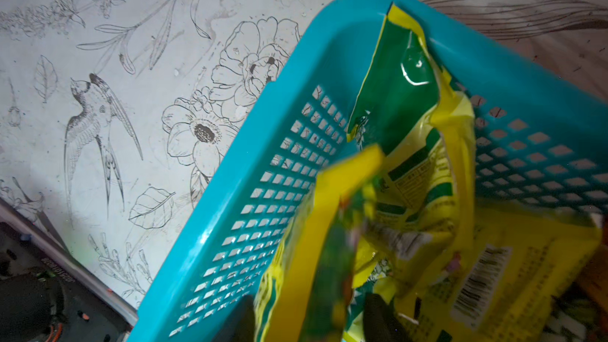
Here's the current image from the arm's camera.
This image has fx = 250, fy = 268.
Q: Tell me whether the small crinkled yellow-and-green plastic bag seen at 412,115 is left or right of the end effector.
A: Right.
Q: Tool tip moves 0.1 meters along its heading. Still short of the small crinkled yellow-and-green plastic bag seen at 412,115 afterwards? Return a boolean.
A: False
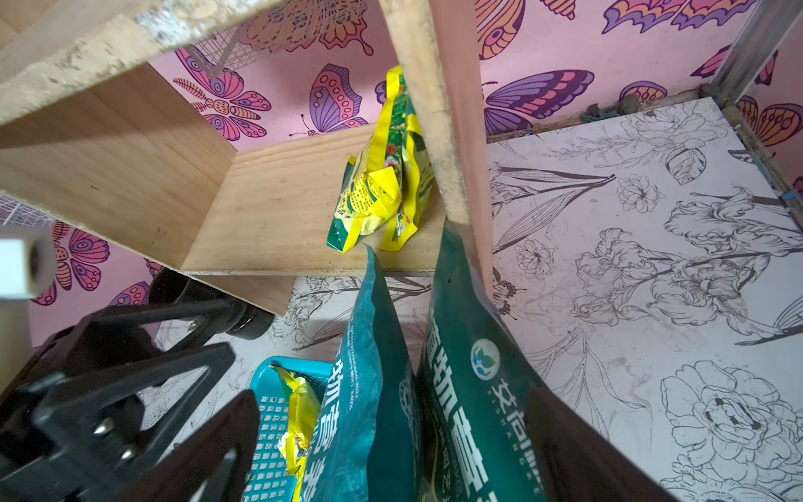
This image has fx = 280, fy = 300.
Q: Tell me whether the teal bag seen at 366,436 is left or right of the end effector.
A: Left.
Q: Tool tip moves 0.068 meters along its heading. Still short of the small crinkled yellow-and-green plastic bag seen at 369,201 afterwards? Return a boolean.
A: True
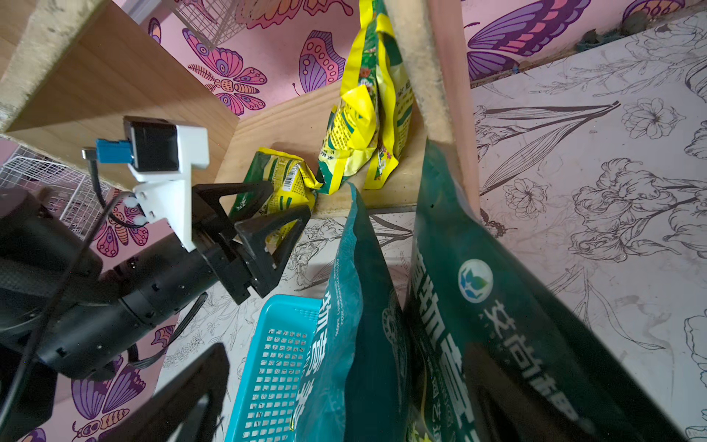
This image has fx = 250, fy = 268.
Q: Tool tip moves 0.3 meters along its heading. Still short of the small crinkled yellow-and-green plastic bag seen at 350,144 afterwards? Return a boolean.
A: False
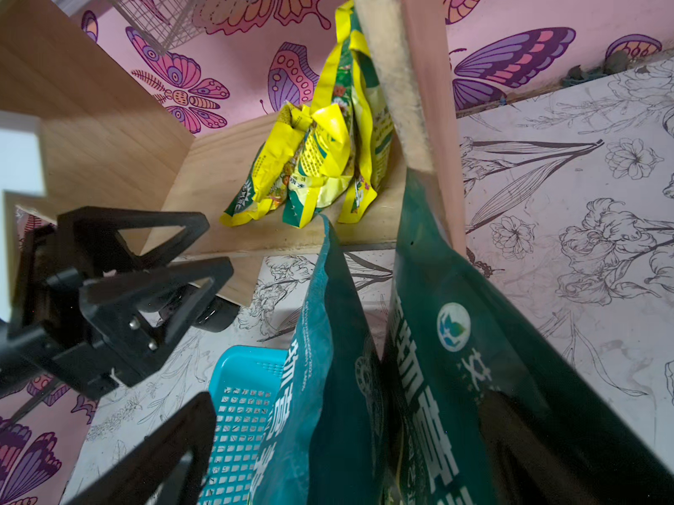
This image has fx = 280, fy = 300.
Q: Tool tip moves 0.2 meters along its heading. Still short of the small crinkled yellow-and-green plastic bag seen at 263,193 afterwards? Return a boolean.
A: False
